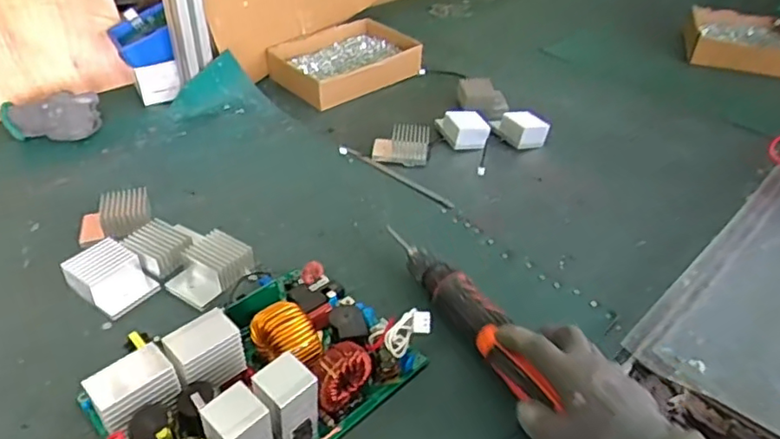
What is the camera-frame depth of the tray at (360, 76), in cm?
94.6
